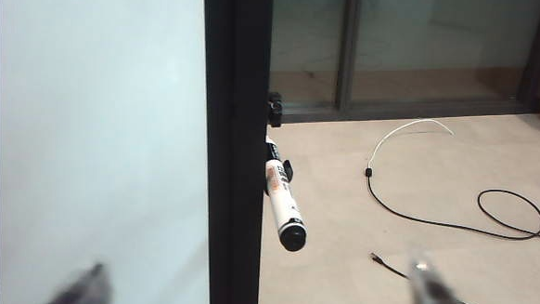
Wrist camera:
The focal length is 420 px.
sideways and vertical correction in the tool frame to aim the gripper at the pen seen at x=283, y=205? left by 0.003 m, then down by 0.099 m
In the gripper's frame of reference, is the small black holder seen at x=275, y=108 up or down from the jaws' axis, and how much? down by 0.059 m
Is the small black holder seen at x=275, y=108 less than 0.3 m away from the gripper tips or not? yes
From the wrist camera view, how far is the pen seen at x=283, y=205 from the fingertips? about 0.156 m
